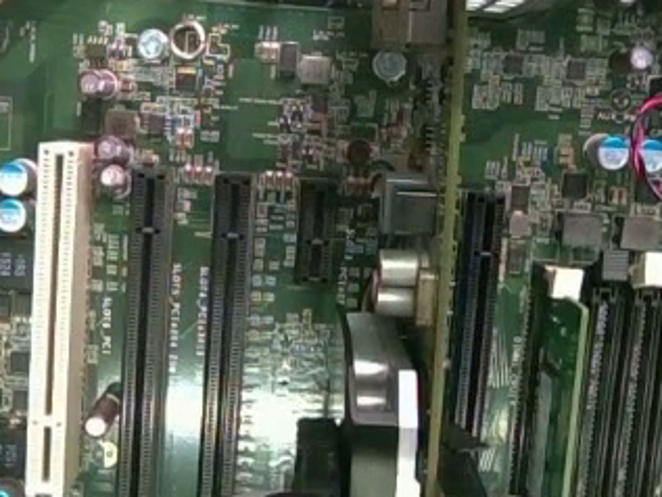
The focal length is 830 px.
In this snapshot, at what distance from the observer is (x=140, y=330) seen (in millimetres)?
210

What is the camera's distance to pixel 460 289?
0.681 feet

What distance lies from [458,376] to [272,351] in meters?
0.048

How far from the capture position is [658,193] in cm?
18.8

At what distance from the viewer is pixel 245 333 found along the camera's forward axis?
0.694 feet

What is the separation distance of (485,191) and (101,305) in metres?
0.101

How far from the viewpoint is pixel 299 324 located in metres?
0.212

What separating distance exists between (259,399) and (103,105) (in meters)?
0.084

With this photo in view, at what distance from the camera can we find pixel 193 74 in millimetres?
201

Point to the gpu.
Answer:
[383, 429]

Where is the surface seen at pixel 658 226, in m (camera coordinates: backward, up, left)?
(-0.207, 0.006, -0.083)

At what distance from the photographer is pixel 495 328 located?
213 mm

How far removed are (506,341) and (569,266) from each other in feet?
0.082

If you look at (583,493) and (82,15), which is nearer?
(82,15)

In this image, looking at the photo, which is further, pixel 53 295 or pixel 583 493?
pixel 583 493

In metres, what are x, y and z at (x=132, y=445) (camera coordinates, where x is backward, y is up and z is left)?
(-0.213, -0.050, 0.050)

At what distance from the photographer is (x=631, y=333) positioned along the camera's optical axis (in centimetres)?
21.1
